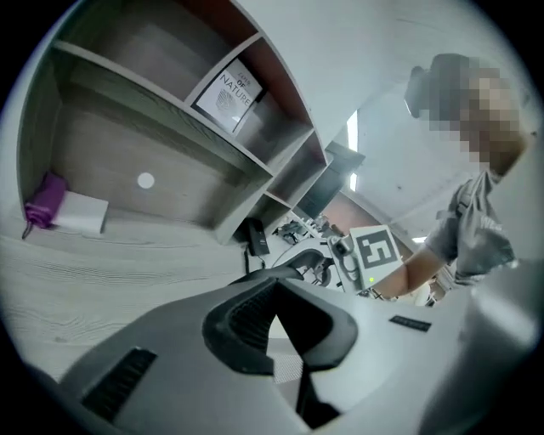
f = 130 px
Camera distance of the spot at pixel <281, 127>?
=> about 43.1 cm
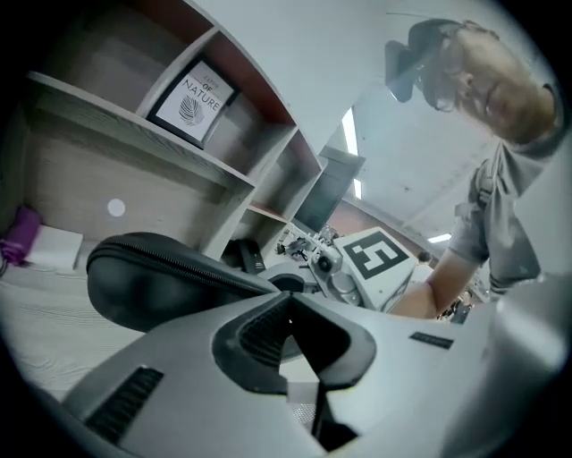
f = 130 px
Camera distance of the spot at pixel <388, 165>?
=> about 218.7 cm
